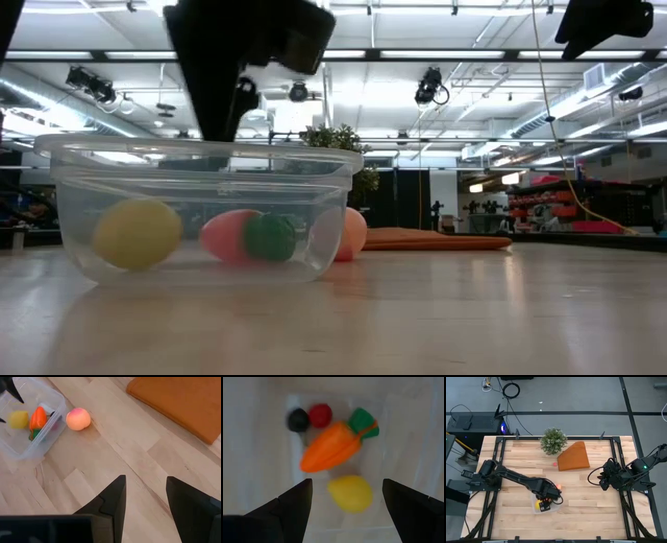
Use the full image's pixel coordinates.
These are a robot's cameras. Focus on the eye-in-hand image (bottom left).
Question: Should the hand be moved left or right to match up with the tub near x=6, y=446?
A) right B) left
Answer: B) left

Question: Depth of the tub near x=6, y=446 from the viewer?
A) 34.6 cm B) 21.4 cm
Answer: A) 34.6 cm

